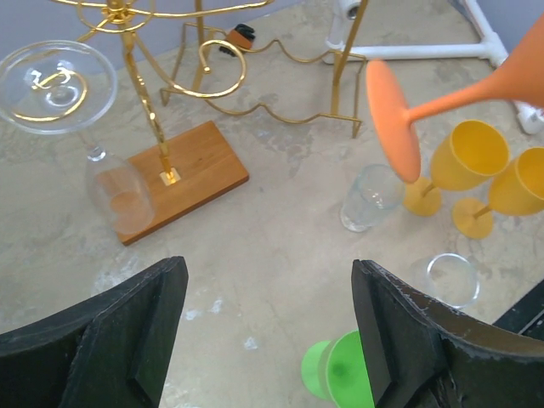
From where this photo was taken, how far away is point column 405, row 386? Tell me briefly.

In this image, the depth of point column 405, row 386 is roughly 8.5 cm.

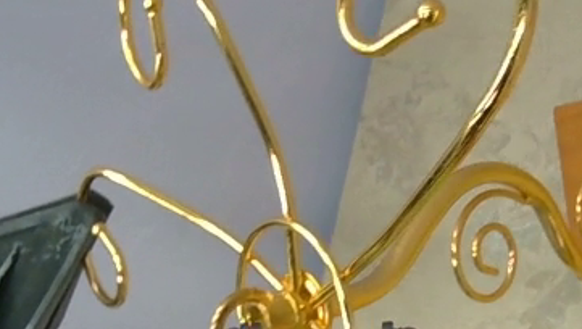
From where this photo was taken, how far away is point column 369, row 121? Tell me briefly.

In this image, the depth of point column 369, row 121 is roughly 72.9 cm.

